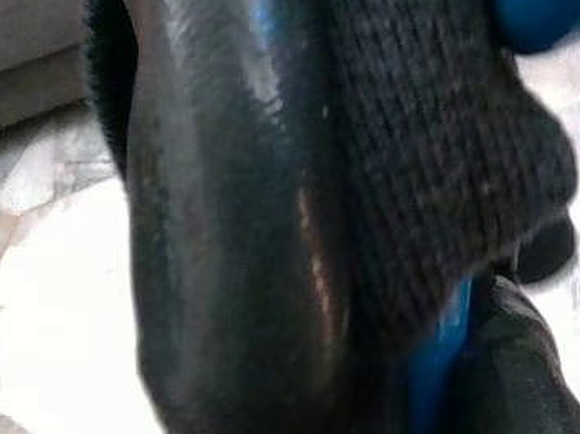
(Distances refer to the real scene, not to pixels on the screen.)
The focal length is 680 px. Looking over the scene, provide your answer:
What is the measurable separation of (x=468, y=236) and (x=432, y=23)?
18 millimetres

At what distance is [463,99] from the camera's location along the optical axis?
0.057 m

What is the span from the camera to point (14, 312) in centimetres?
125.0

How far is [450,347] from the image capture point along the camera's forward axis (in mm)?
71

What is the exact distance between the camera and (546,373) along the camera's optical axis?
2.59 inches

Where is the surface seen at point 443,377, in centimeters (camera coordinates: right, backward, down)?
(1.7, -7.0, 1.7)

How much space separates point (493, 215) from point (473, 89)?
1.1cm

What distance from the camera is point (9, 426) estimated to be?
43.10 inches

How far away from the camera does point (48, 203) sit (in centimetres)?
140.4

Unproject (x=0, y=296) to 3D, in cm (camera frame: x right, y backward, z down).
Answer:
(-53.2, -128.8, 15.0)

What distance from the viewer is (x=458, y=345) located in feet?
0.236

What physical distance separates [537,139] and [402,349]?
0.022 meters

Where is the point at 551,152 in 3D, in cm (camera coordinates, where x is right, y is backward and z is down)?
(2.3, -5.9, -0.6)

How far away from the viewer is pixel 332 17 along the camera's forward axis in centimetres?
5.8

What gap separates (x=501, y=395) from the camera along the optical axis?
6.3 centimetres

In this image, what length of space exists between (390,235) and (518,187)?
0.012 m
